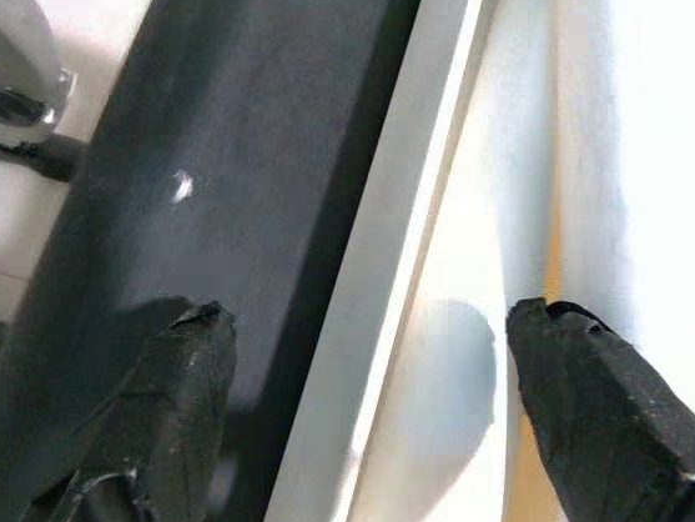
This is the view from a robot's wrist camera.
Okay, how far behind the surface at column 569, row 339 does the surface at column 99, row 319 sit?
41 mm
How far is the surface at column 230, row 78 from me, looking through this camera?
147 mm
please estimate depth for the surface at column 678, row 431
63 mm
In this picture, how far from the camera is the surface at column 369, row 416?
103 mm
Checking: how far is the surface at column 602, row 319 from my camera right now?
98 mm
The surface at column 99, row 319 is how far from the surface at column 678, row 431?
119 mm
